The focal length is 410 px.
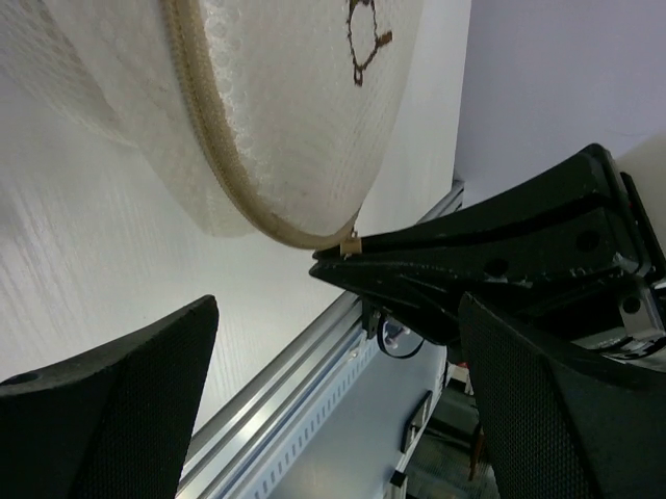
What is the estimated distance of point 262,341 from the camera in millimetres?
323

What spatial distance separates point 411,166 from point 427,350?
17.07 inches

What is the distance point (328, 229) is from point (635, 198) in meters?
0.121

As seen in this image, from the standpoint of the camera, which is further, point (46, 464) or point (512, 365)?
point (512, 365)

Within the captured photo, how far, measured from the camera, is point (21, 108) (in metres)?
0.150

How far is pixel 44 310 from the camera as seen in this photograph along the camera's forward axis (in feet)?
0.570

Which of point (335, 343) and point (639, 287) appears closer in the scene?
point (639, 287)

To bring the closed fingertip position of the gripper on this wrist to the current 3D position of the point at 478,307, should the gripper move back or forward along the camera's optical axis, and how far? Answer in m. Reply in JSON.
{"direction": "back", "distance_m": 0.022}

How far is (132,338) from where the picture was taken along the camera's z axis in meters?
0.102

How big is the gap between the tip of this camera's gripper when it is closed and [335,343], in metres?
0.304

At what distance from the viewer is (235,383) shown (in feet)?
1.005

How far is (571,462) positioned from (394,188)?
42.6cm

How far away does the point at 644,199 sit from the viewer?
0.156m

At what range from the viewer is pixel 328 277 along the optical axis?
0.623 feet

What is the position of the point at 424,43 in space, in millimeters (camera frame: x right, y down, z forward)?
(96, -235, 457)

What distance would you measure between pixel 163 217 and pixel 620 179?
212 mm

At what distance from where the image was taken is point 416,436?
85.7cm

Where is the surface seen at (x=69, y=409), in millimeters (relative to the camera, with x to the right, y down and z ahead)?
(-45, 27, 68)

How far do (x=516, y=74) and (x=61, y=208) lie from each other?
0.666 m

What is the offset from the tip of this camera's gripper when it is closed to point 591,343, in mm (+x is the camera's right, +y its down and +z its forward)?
(102, 18, 10)

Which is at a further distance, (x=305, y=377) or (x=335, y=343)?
(x=335, y=343)

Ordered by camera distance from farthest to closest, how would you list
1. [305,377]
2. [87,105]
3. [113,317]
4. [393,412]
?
[393,412], [305,377], [113,317], [87,105]

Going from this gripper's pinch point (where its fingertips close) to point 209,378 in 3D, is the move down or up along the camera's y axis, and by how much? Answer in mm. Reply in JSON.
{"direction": "down", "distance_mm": 69}

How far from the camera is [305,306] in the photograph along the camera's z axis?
14.50 inches

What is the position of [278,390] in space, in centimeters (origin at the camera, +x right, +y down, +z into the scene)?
(-5.3, 12.3, 36.1)

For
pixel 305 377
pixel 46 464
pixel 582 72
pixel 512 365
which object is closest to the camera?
pixel 46 464

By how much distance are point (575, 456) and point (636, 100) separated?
67.9 centimetres
